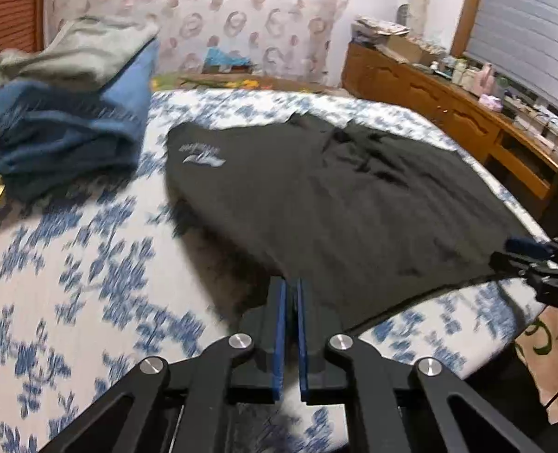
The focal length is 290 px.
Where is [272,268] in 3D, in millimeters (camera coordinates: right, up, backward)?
(-4, -26, -176)

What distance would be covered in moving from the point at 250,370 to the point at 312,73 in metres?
2.37

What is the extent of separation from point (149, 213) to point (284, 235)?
4.11 inches

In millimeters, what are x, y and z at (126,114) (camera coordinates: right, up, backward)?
(-124, 89, -195)

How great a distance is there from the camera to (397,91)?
1.62 metres

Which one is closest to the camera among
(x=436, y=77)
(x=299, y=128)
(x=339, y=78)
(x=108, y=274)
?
(x=108, y=274)

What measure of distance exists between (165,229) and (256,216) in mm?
68

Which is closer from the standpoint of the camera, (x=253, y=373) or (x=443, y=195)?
(x=253, y=373)

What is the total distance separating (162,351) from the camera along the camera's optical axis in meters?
0.14

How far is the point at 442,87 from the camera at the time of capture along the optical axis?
4.203 feet

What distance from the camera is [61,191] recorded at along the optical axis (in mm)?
203

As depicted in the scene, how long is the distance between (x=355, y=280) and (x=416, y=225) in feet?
0.31

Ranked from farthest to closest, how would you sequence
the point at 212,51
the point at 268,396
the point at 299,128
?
the point at 212,51, the point at 299,128, the point at 268,396

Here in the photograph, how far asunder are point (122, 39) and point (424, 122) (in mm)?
532

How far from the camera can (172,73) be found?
176.9 centimetres

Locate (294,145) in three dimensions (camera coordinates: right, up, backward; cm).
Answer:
(1.7, 8.5, -29.4)

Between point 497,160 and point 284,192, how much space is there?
1.40 meters

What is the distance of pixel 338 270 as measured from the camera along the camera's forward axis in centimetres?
18.9

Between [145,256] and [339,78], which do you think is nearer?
[145,256]

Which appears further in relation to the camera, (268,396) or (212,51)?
(212,51)

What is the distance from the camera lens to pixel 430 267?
0.20m

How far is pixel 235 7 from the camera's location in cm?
155.8

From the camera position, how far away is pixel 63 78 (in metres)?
0.15
